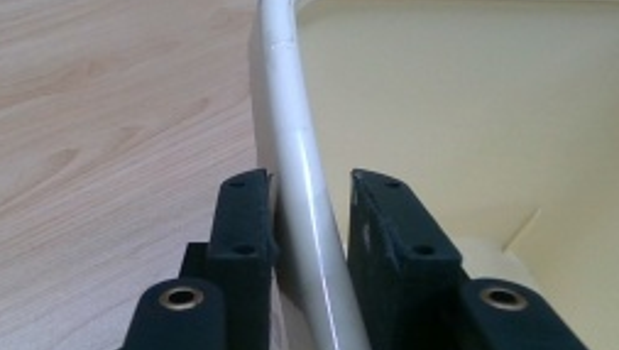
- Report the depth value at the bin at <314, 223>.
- 0.094 metres
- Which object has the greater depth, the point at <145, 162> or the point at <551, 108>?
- the point at <145, 162>
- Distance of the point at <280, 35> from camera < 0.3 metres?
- yes
